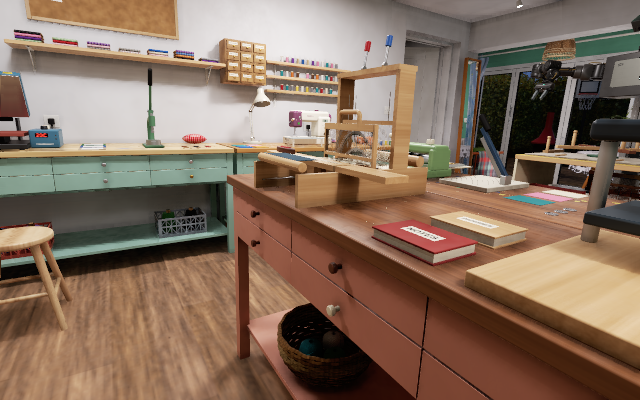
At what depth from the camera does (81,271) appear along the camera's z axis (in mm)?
2248

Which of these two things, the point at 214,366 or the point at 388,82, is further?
the point at 388,82

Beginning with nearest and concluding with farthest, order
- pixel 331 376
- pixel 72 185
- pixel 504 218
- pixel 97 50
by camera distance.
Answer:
pixel 504 218
pixel 331 376
pixel 72 185
pixel 97 50

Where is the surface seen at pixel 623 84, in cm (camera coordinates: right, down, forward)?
(198.7, -75.6, 224.3)

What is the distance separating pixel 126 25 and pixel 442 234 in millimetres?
2747

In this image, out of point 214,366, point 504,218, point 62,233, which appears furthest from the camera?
point 62,233

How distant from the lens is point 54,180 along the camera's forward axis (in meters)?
1.967

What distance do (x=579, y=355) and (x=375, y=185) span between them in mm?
672

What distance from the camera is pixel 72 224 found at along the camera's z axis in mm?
2527

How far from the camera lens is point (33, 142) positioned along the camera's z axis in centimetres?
196.7

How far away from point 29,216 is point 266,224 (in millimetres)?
2273

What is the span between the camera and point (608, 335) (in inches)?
13.22

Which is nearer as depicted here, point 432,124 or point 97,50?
point 97,50

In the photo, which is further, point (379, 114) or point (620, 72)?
point (379, 114)

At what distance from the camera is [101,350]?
59.34 inches

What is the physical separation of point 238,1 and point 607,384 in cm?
320.0

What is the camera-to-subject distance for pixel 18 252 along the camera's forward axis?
2.037 metres

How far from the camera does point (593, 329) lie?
13.62 inches

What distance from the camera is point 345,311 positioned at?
73.4 centimetres

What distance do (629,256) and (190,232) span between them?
247.7cm

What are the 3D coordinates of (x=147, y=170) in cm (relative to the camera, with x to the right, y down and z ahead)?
(-115.6, -19.8, 229.5)

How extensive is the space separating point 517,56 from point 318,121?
16.308 feet

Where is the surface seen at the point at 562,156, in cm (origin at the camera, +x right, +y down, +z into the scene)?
(141.2, -25.3, 199.5)
